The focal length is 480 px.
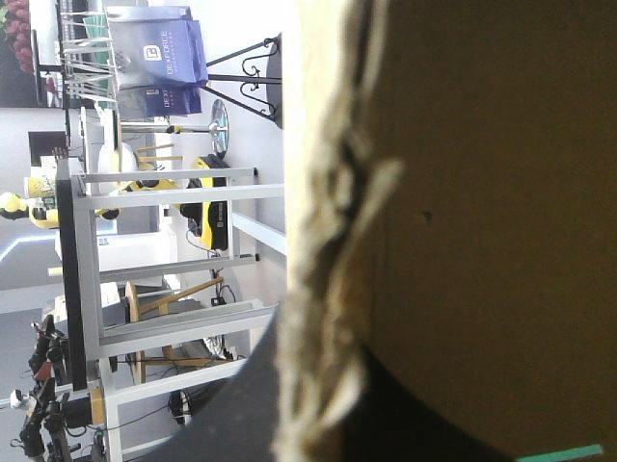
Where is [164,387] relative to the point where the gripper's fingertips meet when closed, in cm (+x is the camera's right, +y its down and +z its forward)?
(-71.9, 89.3, 233.7)

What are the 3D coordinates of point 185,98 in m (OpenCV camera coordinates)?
(-0.806, -0.738, 3.235)

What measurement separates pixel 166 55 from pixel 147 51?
0.351ft

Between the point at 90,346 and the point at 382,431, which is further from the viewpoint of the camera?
the point at 90,346

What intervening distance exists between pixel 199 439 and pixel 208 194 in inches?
96.83

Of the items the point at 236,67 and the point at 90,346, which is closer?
the point at 90,346

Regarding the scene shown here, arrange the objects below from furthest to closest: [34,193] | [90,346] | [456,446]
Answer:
[34,193] → [90,346] → [456,446]

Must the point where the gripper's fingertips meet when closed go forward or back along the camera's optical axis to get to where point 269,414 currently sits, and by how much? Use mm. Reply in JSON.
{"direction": "back", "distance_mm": 50}

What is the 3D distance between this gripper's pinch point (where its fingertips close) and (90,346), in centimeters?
260.2

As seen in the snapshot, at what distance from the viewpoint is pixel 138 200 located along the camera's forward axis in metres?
2.355

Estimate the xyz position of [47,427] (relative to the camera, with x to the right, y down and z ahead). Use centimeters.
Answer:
(-125.2, 107.9, 234.7)

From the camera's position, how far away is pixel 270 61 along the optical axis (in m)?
3.437

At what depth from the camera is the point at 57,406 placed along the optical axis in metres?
2.392

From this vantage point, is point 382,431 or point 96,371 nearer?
point 382,431

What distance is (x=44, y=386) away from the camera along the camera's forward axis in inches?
92.81

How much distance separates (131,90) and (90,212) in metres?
1.060

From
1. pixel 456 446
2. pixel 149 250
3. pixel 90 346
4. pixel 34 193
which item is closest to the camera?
pixel 456 446

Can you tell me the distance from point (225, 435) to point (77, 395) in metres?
2.827

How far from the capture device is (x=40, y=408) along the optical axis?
2.332 metres

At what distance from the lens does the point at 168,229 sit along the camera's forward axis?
5196 millimetres

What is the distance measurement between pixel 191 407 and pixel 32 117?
286.0 cm

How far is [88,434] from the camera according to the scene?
8.661 ft

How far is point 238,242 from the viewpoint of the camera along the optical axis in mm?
4412

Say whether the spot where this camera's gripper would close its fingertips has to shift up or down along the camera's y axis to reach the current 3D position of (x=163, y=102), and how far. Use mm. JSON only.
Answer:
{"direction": "up", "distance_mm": 736}

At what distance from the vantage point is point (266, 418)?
69mm

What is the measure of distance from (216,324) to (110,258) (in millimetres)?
2587

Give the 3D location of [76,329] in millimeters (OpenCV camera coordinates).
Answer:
(-1088, 586, 2296)
